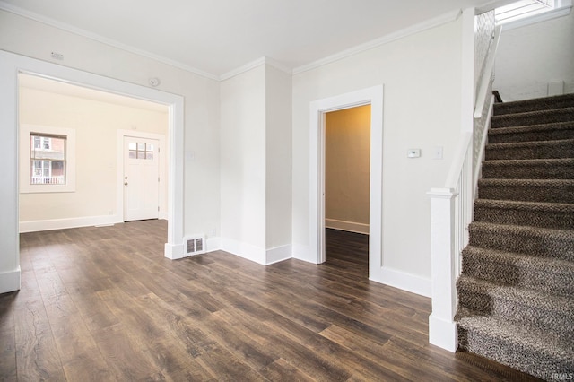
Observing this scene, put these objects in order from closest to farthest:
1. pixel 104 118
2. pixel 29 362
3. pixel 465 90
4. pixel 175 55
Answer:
pixel 29 362 < pixel 465 90 < pixel 175 55 < pixel 104 118

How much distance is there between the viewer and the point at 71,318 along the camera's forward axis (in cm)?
227

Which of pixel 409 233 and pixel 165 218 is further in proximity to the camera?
pixel 165 218

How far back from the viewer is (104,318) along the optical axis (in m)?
2.28

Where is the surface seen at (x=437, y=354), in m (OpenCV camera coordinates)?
(0.98, 1.07, 1.83)

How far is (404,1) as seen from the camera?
247 cm

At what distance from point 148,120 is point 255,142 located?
482 cm

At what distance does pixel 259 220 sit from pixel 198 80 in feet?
7.48

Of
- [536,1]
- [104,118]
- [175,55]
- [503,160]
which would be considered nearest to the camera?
[503,160]

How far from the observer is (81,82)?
313 centimetres

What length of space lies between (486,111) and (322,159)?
194 cm

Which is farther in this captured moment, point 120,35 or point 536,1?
point 536,1

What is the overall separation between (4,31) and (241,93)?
96.8 inches

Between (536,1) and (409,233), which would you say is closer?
(409,233)

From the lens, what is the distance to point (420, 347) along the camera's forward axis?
1905 millimetres

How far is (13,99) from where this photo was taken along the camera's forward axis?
8.90 feet

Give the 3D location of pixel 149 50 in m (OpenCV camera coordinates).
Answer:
(-1.74, -1.78, 3.54)

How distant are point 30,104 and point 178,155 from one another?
4.12m

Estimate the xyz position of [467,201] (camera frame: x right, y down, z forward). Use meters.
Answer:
(1.53, 0.09, 2.36)

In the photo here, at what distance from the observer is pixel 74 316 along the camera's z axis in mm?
2311

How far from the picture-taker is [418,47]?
287 cm

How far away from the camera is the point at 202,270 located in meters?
3.47

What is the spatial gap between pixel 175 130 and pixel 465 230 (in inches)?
143
